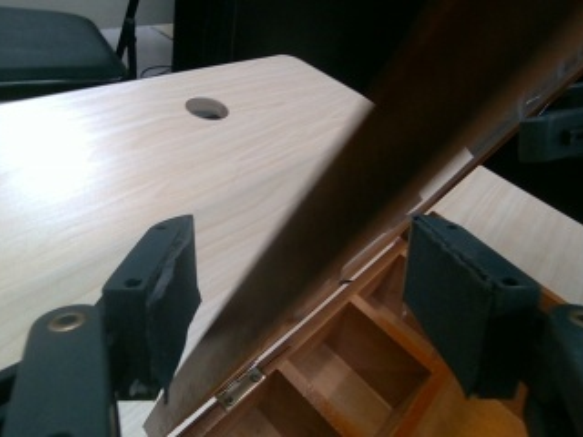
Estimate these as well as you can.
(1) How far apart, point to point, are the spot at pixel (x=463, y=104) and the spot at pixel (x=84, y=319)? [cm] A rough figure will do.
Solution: 6
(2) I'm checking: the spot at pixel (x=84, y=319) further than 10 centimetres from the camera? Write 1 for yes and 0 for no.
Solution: 0
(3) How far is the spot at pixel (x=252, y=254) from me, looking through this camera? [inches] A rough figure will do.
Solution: 12
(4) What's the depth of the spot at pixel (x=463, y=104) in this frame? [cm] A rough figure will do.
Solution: 5
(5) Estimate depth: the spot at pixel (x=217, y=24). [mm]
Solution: 1336
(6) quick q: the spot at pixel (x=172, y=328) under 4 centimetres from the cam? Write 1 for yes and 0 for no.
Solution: 0
